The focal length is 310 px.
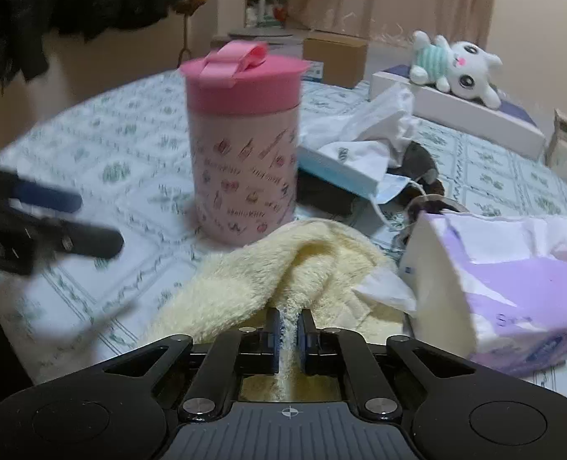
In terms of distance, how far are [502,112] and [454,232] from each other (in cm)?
50.2

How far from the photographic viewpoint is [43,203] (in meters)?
0.178

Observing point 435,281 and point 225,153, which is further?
point 225,153

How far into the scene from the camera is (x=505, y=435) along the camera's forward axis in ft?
0.123

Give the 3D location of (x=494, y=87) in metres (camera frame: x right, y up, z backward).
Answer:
(0.424, 0.294, -0.475)

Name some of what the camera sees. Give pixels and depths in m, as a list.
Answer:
- tissue pack (511,287): 0.125 m

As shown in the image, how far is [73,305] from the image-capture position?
0.613 feet

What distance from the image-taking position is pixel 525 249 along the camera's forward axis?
14.2 centimetres

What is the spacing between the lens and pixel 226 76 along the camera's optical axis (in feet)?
0.519

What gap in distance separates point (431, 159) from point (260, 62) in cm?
18.0

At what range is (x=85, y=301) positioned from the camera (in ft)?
0.627

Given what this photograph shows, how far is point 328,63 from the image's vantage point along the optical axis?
61.1 centimetres

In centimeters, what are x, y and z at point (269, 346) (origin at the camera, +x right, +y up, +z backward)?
(-0.4, -3.5, -8.9)

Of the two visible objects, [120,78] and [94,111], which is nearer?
[94,111]

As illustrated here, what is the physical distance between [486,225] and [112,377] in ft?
0.640

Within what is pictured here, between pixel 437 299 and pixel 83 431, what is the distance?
165mm

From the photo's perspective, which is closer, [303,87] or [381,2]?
[303,87]

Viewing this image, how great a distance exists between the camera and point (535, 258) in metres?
0.136
